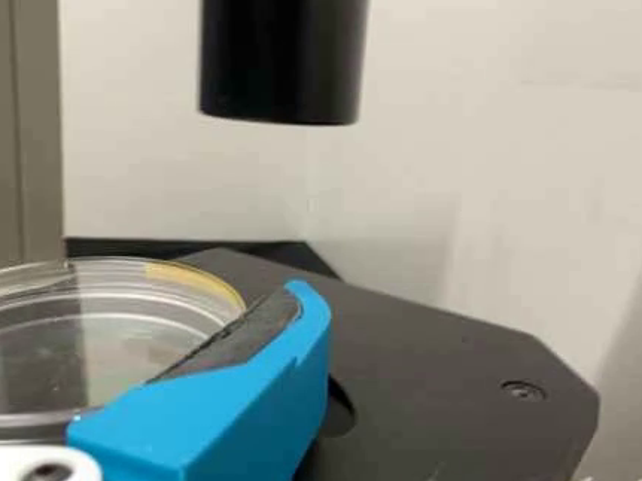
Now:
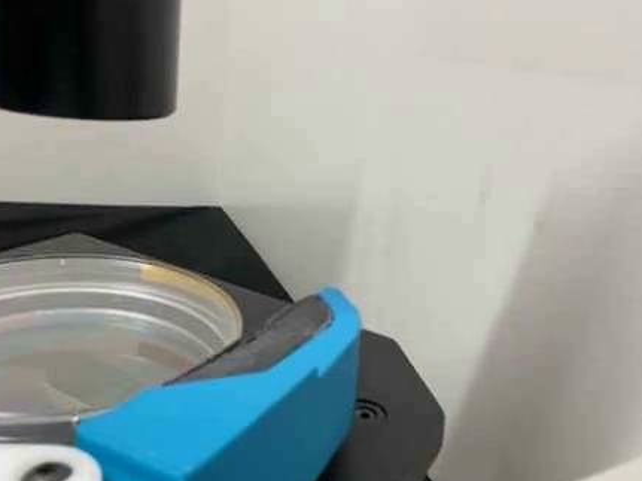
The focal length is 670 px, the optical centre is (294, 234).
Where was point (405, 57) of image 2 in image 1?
[505, 86]
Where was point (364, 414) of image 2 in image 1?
[522, 394]
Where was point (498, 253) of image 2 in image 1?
[611, 268]
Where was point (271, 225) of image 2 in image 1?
[363, 257]
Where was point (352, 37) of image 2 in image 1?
[447, 72]
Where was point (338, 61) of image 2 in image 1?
[433, 95]
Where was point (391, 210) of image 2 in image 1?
[492, 233]
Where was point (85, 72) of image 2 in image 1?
[292, 80]
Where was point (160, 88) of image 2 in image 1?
[347, 94]
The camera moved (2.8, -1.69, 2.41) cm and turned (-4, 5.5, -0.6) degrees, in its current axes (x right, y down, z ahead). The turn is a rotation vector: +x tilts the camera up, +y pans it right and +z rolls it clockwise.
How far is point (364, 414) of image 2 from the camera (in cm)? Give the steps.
Same point in image 1: (522, 394)
Lens distortion: small
Without the rotation = (522, 394) rotated by (4, -5.5, 0.6) degrees = (448, 344)
Parallax in x = 448 - 364 = 84 px
Pixels from centre = 448 - 294 = 154 px
Depth = (focal length * move right - pixels from centre * move ahead) / parallax = (670 * 2.8 - 154 * 2.41) / 84 = (1876 - 371.14) / 84 = 1504.86 / 84 = 17.9 cm
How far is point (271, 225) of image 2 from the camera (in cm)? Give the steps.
Same point in image 1: (363, 257)
Lens distortion: small
Without the rotation = (363, 257) rotated by (4, -5.5, 0.6) degrees = (298, 211)
Parallax in x = 298 - 271 = 27 px
Pixels from centre = 298 - 294 = 4 px
Depth = (focal length * move right - pixels from centre * move ahead) / parallax = (670 * 2.8 - 4 * 2.41) / 27 = (1876 - 9.64) / 27 = 1866.36 / 27 = 69.1 cm
